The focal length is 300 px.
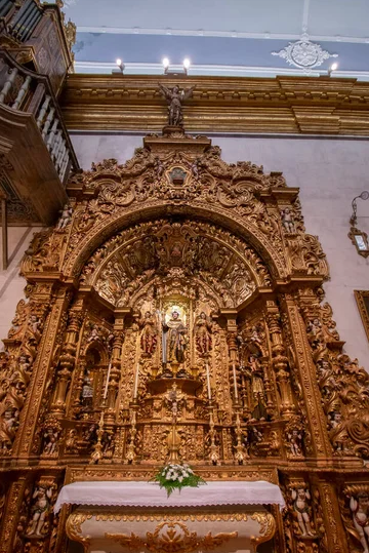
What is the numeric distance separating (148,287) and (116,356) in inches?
71.5

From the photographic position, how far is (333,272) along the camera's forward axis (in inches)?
234

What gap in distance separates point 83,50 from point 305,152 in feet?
31.5

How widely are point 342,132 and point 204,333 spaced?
6.48 meters

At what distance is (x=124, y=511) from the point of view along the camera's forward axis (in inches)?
148

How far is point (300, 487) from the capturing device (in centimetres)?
417

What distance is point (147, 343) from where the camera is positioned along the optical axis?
20.9 ft

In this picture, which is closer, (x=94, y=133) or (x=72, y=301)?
(x=72, y=301)

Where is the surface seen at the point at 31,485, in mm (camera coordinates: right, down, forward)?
(-2163, 2951, 4116)

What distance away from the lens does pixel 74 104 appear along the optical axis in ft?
27.9

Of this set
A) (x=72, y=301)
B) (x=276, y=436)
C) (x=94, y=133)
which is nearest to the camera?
(x=276, y=436)

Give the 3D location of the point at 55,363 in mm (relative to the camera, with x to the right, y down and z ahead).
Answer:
(-2187, 1484, 5047)

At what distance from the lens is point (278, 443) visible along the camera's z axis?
15.9 feet

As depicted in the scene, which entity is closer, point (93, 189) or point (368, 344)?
point (368, 344)

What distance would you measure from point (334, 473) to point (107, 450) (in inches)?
148

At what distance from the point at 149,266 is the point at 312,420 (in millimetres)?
4673

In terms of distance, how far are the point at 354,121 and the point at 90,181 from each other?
23.4 feet

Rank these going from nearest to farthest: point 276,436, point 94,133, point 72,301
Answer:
point 276,436, point 72,301, point 94,133

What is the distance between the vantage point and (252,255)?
6.36 metres

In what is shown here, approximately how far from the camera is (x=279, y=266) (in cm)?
589

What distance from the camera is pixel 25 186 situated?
548 cm

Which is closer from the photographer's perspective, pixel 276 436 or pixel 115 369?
pixel 276 436

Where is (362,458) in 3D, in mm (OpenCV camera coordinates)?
(2594, 2652, 4344)
